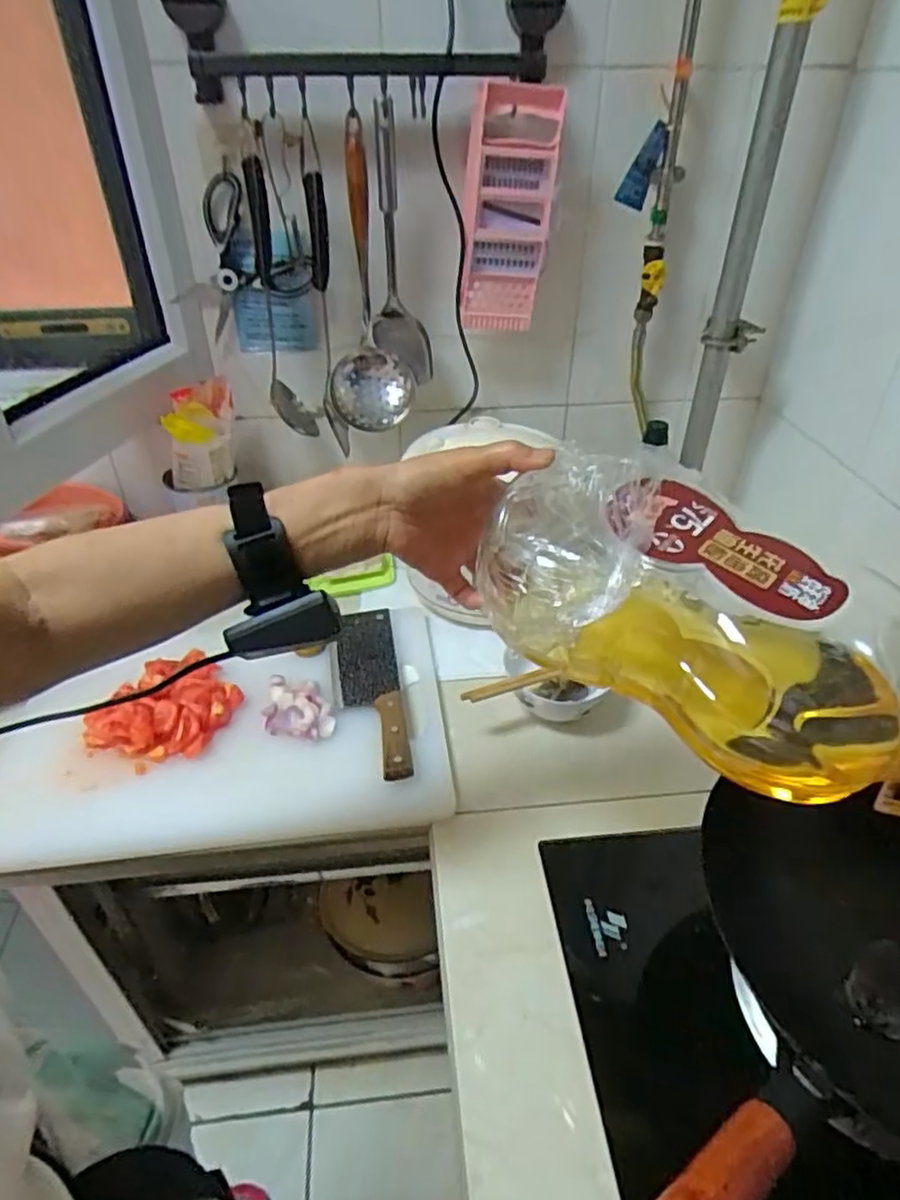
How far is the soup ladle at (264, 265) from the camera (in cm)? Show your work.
Endpoints: (244, 112), (312, 437)
True span ~ 42.9 cm
Apparent span = sqrt((312 - 244)**2 + (437 - 112)**2) = 332 px
Focal length ~ 680 px
Distance = focal length * true span / apparent span = 680 * 42.9 / 332 = 87.9 cm
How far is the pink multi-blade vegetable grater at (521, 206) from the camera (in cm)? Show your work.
Endpoints: (522, 83), (490, 331)
True span ~ 30.6 cm
Apparent span = sqrt((522 - 490)**2 + (331 - 83)**2) = 250 px
Distance = focal length * true span / apparent span = 680 * 30.6 / 250 = 83.2 cm
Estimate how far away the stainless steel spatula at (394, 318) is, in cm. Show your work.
Endpoints: (374, 102), (418, 386)
True span ~ 37.1 cm
Apparent span = sqrt((418 - 374)**2 + (386 - 102)**2) = 287 px
Distance = focal length * true span / apparent span = 680 * 37.1 / 287 = 87.9 cm
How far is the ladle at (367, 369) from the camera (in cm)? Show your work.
Endpoints: (346, 117), (406, 417)
True span ~ 38.8 cm
Apparent span = sqrt((406 - 346)**2 + (417 - 117)**2) = 306 px
Distance = focal length * true span / apparent span = 680 * 38.8 / 306 = 86.2 cm
